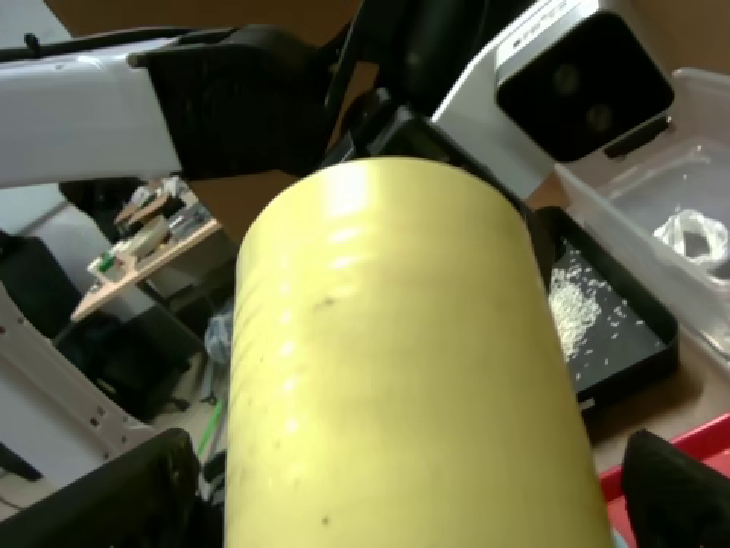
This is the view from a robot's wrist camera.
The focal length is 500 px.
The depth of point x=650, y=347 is 40.7 centimetres.
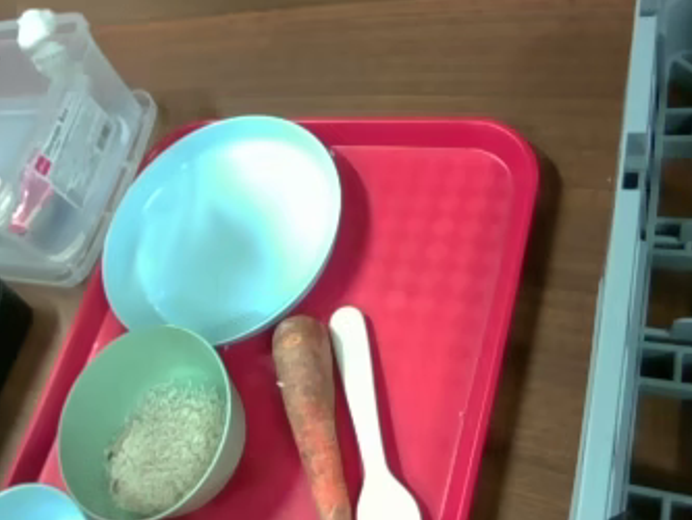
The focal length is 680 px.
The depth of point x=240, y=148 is 50.8 centimetres.
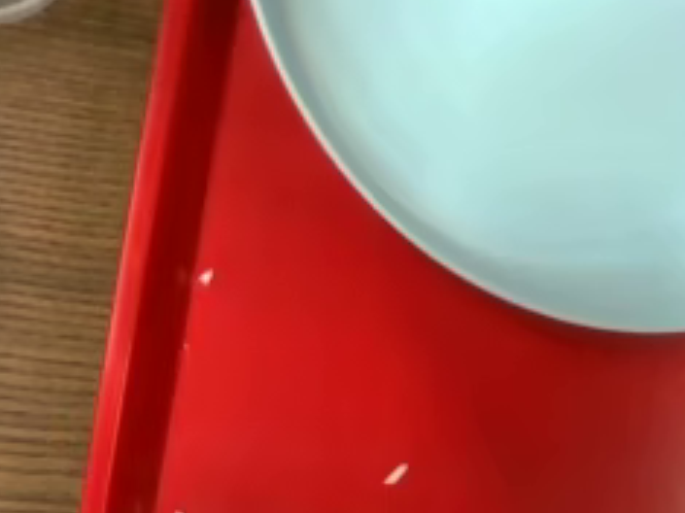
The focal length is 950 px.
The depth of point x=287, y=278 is 20.5 centimetres.
